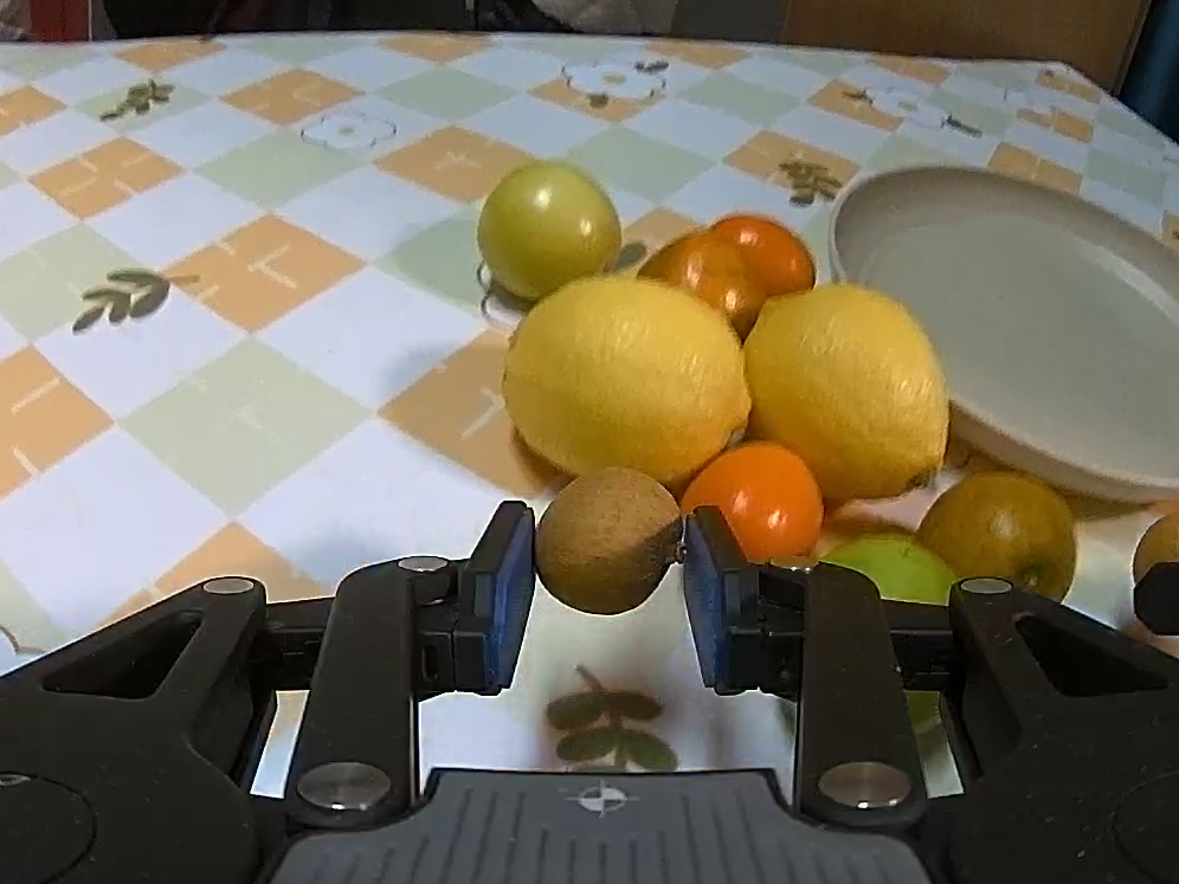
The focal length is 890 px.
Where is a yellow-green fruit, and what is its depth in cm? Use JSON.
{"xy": [622, 373], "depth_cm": 21.7}
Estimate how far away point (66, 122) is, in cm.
37.8
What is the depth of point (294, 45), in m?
0.478
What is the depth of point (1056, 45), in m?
0.694
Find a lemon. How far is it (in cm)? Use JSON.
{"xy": [845, 373], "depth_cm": 22.7}
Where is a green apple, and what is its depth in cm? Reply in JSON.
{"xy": [549, 224], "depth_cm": 28.6}
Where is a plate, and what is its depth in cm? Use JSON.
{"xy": [1101, 367], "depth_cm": 31.5}
